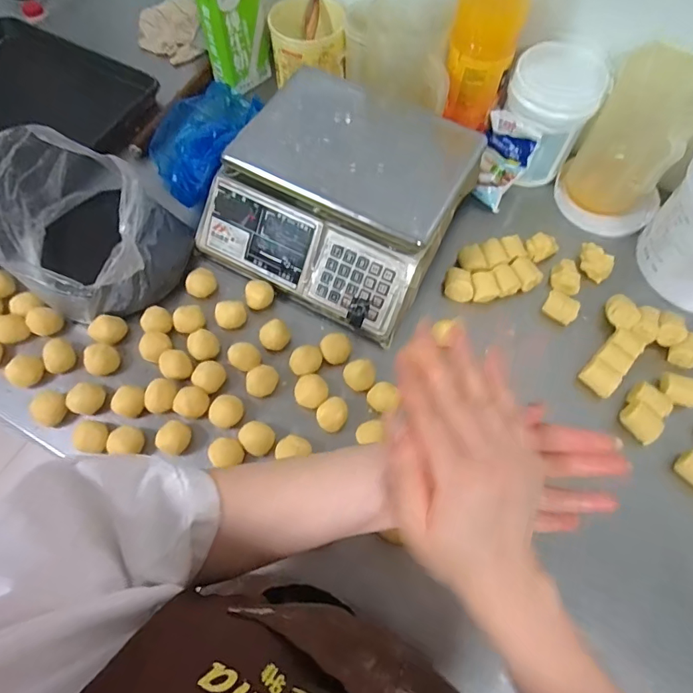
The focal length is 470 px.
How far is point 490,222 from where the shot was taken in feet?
2.851

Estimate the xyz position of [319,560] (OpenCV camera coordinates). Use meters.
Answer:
(-0.033, 0.266, 0.586)

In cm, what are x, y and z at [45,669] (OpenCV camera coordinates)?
(-12.7, 13.6, 19.9)

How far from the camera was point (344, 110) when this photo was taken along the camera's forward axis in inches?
27.73

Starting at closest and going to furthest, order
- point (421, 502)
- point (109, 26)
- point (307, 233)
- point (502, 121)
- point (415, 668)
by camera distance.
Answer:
point (421, 502) → point (415, 668) → point (307, 233) → point (502, 121) → point (109, 26)

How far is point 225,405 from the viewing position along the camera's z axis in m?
0.606

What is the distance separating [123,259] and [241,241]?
171mm

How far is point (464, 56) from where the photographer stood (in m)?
0.671

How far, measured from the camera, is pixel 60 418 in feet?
2.032

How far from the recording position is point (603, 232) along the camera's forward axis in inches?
30.32

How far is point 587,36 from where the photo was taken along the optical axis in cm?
65.9

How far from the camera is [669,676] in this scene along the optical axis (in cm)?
54.0

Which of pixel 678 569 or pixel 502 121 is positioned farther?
pixel 502 121

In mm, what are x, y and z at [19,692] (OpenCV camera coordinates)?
(-129, 137, 187)

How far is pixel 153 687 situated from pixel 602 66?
84.1 cm

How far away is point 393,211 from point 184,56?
640mm

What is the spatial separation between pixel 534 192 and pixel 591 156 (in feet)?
0.390

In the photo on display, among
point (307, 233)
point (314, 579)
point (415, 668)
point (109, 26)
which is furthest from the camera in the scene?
point (109, 26)

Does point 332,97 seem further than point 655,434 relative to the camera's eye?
Yes

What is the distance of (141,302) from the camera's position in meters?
0.676

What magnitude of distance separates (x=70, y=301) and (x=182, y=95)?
46.0cm

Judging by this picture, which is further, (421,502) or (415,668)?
(415,668)

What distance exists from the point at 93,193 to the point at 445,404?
691 millimetres
